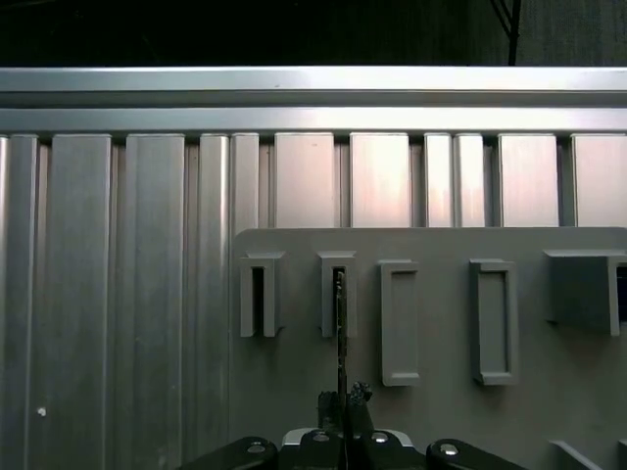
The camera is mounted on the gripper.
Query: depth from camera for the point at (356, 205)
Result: In this image, the depth of the point at (356, 205) is roughly 20.2 cm.
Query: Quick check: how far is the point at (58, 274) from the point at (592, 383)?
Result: The actual distance between the point at (58, 274) and the point at (592, 383) is close to 28.0 cm.
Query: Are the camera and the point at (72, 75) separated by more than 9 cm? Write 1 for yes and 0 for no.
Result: 1
